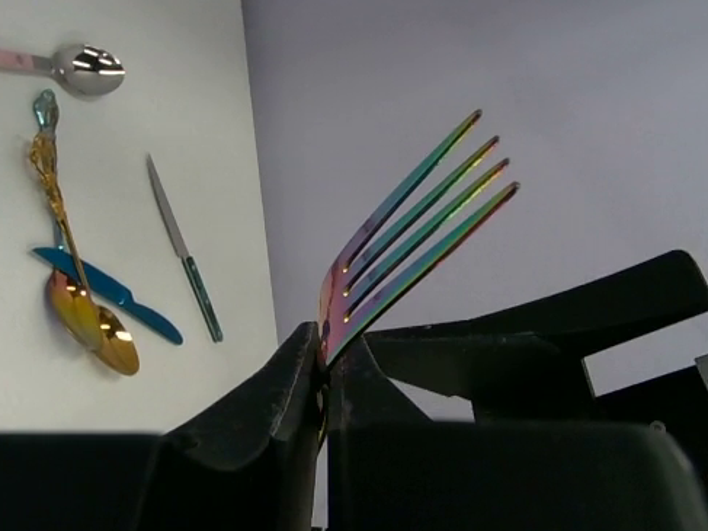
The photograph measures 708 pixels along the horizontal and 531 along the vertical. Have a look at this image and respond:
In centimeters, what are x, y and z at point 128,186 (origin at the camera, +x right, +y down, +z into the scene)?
(-21.0, -7.3, 52.6)

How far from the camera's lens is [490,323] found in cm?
19.0

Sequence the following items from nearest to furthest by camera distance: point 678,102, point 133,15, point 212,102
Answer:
point 133,15 < point 212,102 < point 678,102

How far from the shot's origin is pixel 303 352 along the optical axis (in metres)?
0.12

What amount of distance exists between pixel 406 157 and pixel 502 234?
0.18m

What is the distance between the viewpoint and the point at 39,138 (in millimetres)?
412

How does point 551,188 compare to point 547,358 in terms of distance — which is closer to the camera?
point 547,358

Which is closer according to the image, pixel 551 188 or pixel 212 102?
pixel 212 102

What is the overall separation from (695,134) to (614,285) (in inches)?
27.54

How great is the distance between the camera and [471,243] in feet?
2.76

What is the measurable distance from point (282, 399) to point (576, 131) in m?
0.80

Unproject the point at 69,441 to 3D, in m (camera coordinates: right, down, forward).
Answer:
(-0.017, 0.010, 0.033)

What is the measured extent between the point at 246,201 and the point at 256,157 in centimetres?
8.7

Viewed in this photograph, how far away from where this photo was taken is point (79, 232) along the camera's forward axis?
456 mm

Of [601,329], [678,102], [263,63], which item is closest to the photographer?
[601,329]

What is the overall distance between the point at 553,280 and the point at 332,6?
0.52 meters

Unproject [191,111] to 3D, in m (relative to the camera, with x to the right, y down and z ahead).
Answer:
(-0.189, -0.179, 0.656)

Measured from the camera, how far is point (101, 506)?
1.39 inches

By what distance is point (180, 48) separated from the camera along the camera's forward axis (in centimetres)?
64.4

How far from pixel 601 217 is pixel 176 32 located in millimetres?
602

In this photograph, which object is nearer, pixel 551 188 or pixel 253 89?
pixel 551 188

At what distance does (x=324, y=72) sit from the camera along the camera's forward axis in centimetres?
86.0

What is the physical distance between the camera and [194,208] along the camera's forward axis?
64.6 centimetres
